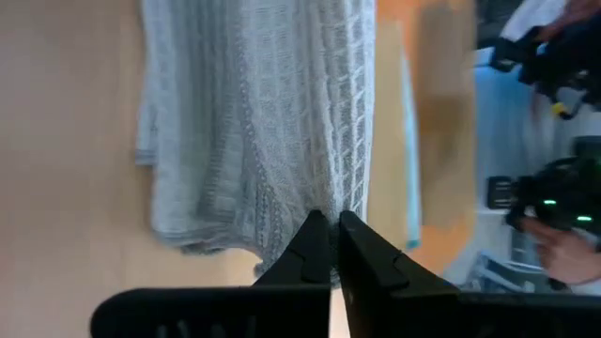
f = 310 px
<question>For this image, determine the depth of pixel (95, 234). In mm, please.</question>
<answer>121 millimeters</answer>
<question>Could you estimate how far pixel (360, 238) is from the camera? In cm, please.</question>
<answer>7.9 centimeters</answer>
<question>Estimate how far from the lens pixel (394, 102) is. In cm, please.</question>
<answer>31.9 centimeters</answer>
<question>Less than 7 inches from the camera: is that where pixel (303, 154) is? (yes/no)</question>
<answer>yes</answer>
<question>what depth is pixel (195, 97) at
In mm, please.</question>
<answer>139 millimeters</answer>
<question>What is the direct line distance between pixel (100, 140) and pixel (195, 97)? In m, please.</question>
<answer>0.043 meters</answer>
